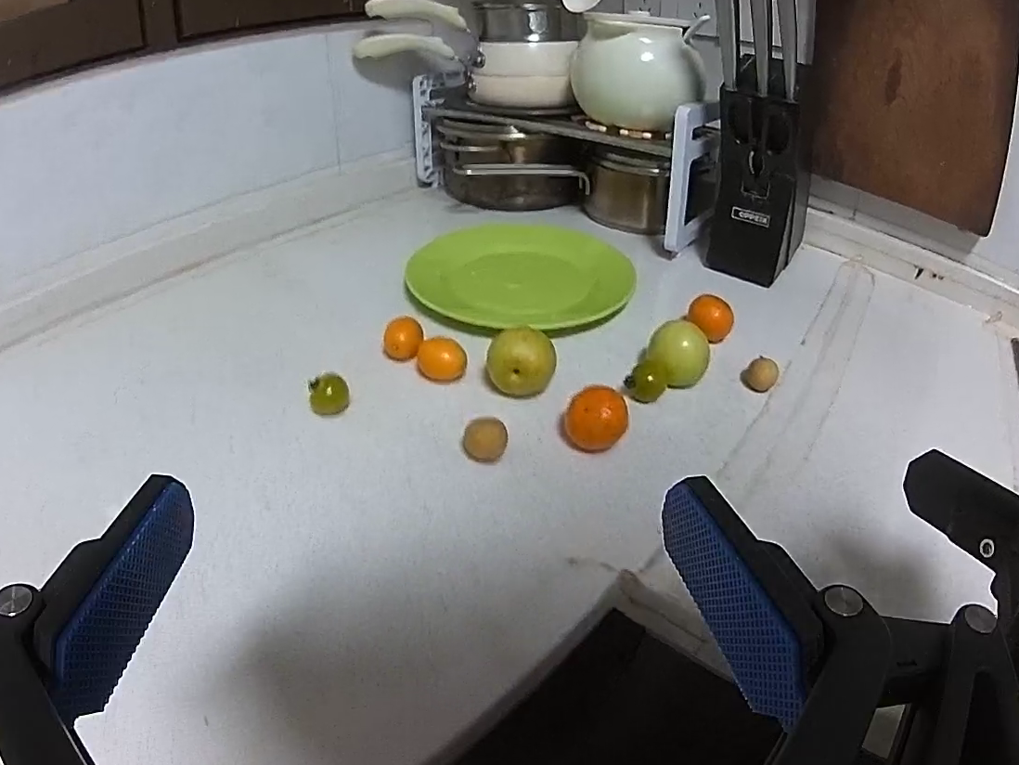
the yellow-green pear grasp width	49 mm
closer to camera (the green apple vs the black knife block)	the green apple
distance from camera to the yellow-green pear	380 mm
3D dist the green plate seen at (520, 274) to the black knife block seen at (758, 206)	261 mm
